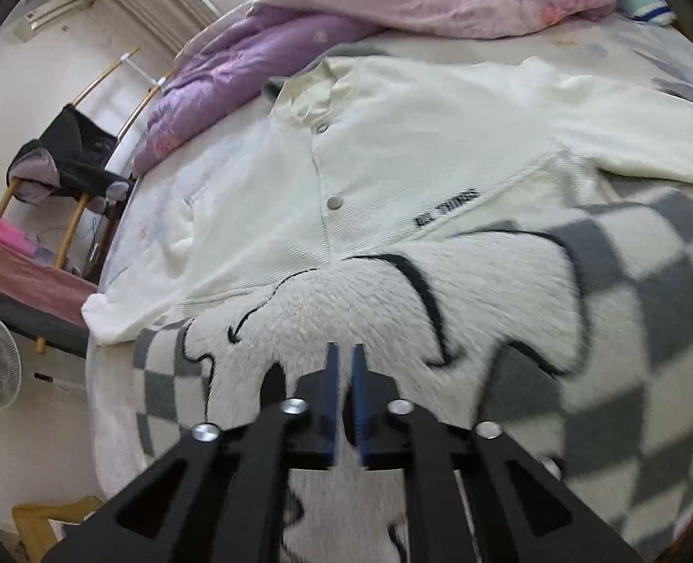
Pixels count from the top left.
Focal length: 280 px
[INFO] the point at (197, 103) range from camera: 534 mm
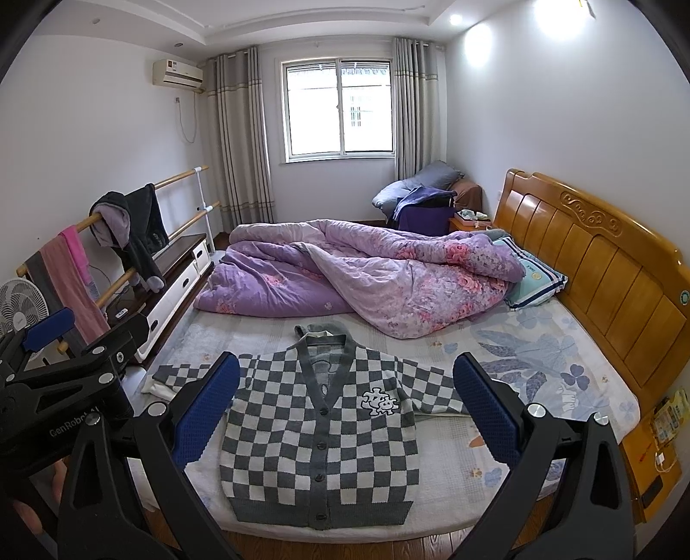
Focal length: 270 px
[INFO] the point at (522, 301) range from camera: 1101 mm
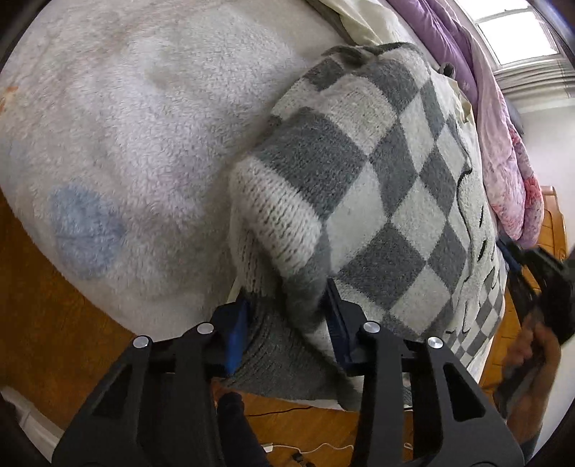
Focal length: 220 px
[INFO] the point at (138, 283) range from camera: 93 mm
